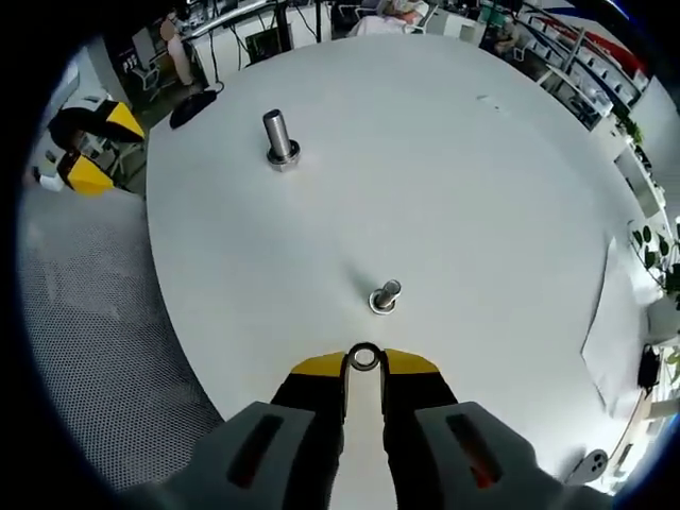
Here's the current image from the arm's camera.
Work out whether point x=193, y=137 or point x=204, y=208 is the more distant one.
point x=193, y=137

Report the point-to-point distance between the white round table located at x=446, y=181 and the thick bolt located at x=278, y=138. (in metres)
0.180 m

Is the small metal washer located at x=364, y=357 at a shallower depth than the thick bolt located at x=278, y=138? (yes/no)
yes

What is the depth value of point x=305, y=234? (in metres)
0.196 m

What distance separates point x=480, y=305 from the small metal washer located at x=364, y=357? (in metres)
0.119 m

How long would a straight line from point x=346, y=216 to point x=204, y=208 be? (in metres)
0.163 m

